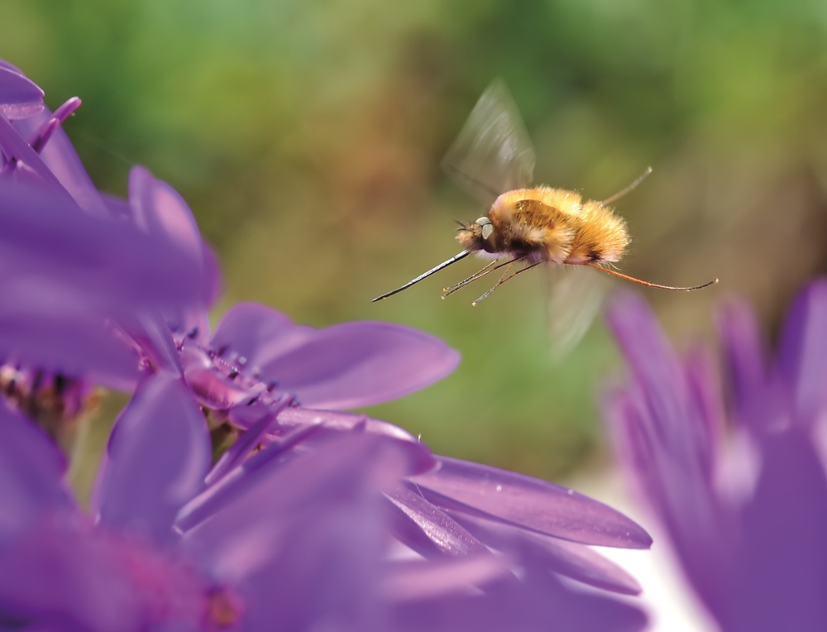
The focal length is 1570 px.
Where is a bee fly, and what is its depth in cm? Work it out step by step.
Position in the image: (524, 207)
Opposite edges: (455, 142), (688, 291)
Span in the image = √((688 - 455)² + (291 - 142)²) = 277 px
True span ≈ 1.6 cm
Distance from the camera = focal length × true span / span in the image = 1570 × 1.6 / 277 = 9.1 cm
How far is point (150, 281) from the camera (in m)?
0.044
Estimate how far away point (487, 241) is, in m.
0.089
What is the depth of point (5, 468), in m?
0.049
